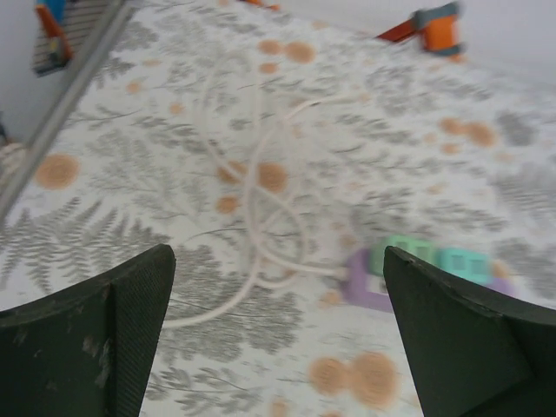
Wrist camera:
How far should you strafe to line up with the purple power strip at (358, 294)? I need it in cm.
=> 7.3 right
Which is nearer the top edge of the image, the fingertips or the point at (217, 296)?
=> the fingertips
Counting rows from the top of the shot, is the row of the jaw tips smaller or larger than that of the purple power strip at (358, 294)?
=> smaller
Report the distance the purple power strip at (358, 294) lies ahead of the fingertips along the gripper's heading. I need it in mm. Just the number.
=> 57
